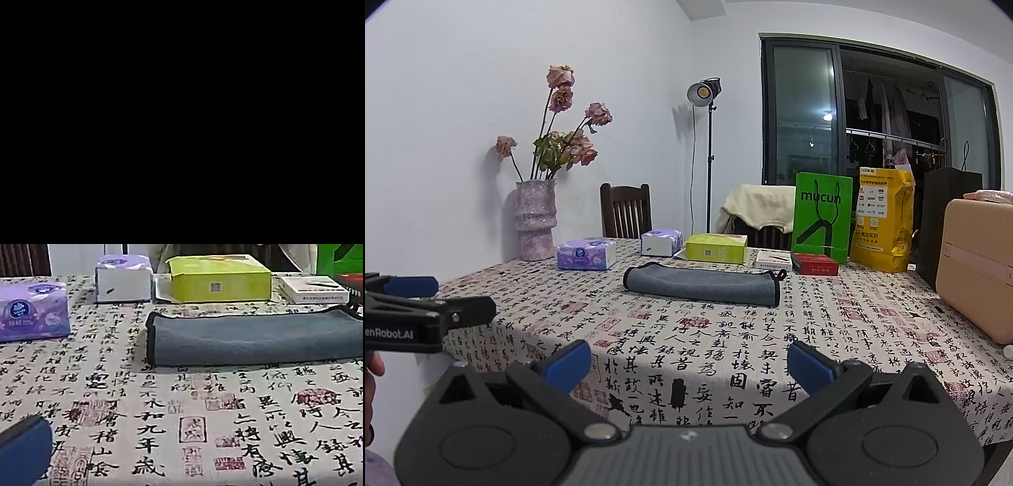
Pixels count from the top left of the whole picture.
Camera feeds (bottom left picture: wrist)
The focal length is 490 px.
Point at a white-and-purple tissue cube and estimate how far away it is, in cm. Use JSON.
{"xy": [122, 279], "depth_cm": 84.4}
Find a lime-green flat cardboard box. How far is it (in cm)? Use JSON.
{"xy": [219, 277], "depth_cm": 84.6}
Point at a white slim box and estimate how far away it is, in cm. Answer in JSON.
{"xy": [314, 289], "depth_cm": 85.0}
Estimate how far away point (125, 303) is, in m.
0.846
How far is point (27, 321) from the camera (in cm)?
63.4
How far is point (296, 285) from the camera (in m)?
0.880
